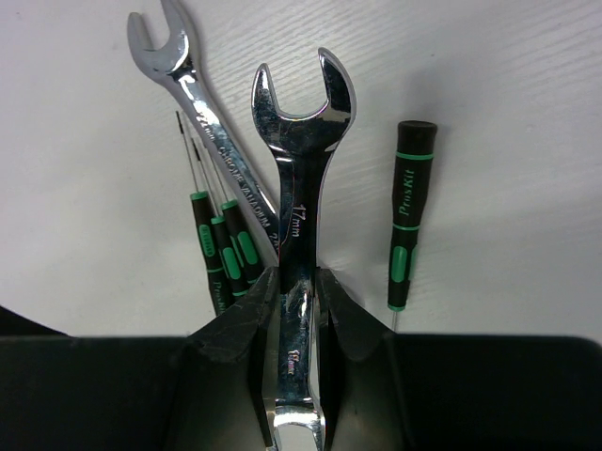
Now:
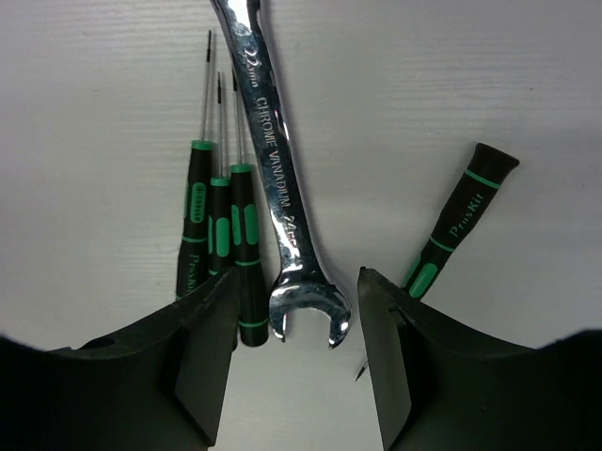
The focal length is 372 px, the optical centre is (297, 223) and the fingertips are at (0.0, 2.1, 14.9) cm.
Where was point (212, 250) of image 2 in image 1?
[228, 275]
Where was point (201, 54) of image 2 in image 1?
[177, 129]
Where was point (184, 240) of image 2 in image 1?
[207, 271]
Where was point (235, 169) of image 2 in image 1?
[223, 207]
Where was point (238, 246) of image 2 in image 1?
[243, 268]
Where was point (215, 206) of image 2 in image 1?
[219, 239]
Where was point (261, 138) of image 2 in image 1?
[231, 177]
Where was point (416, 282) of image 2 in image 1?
[393, 267]
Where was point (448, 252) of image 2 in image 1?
[410, 232]
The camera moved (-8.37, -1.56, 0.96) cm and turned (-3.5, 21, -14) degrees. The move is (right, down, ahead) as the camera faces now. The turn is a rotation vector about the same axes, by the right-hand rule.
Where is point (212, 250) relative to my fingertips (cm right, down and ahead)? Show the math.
In image 1: (228, 275)
Lens distortion: small
Without the rotation = (228, 275) rotated by (3.5, -21, 14) degrees = (61, 219)
Shift in x = 61 - 212 = -151 px
Pixels from centre = 61 - 297 = -236 px
Depth = (focal length · move right - pixels from centre · move ahead) / shift = (372 · (-8.37) - (-236) · 0.96) / (-151) = (-3113.64 - (-226.56)) / (-151) = -2887.08 / (-151) = 19.1 cm
Right of the camera = (x - centre x) · depth / focal length = (212 - 297) · 19.1 / 372 = -4.4 cm
Down from the camera = (y - centre y) · depth / focal length = (250 - 223) · 19.1 / 372 = 1.4 cm
Offset = (right, down, depth) - fingertips = (-4.4, 1.4, 19.1) - (0.0, 2.1, 14.9) = (-4.4, -0.7, 4.2) cm
If I closed now, would that point be between the fingertips? no
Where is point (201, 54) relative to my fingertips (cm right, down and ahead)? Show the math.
In image 1: (177, 129)
Lens distortion: small
Without the rotation = (177, 129) rotated by (3.5, -21, 14) degrees = (33, 30)
Shift in x = 33 - 201 = -168 px
Pixels from centre = 33 - 297 = -264 px
Depth = (focal length · move right - pixels from centre · move ahead) / shift = (372 · (-8.37) - (-264) · 0.96) / (-168) = (-3113.64 - (-253.44)) / (-168) = -2860.2 / (-168) = 17.0 cm
Right of the camera ≈ -4.4 cm
Down from the camera ≈ -7.9 cm
Offset = (right, down, depth) - fingertips = (-4.4, -7.9, 17.0) - (0.0, 2.1, 14.9) = (-4.4, -10.0, 2.1) cm
If I closed now, would that point be between the fingertips? no
